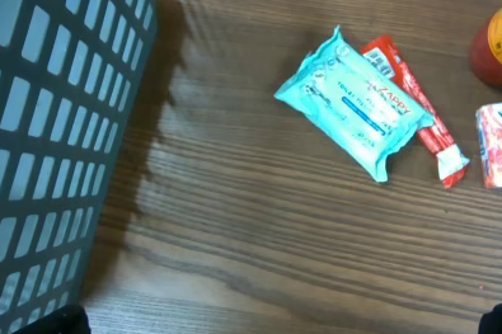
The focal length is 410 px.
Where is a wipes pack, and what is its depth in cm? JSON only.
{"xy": [337, 90], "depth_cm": 35.9}
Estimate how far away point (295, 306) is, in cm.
38.0
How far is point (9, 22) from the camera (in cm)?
18.2
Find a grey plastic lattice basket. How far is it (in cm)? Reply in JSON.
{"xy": [20, 27], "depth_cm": 19.0}
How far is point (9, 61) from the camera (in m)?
0.19
